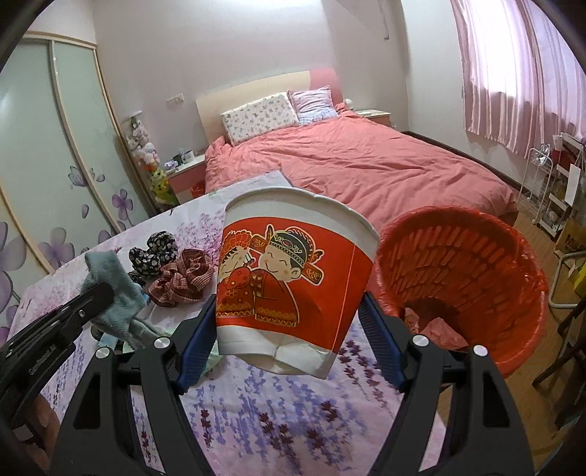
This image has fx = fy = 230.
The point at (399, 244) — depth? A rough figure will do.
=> The camera sees the point at (399, 244) at a depth of 320 millimeters.
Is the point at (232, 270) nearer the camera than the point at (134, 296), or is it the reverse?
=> Measured from the camera, the closer of the point at (232, 270) and the point at (134, 296) is the point at (232, 270).
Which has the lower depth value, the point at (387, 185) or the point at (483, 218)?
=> Of the point at (387, 185) and the point at (483, 218), the camera is closer to the point at (483, 218).
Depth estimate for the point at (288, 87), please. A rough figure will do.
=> The distance between the lens and the point at (288, 87) is 1864 millimeters.
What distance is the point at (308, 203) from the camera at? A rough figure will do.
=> In this image, the depth of the point at (308, 203) is roughly 101 millimeters.
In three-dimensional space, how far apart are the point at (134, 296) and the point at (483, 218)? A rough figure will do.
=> The 3D distance between the point at (134, 296) and the point at (483, 218) comes to 455 millimeters.
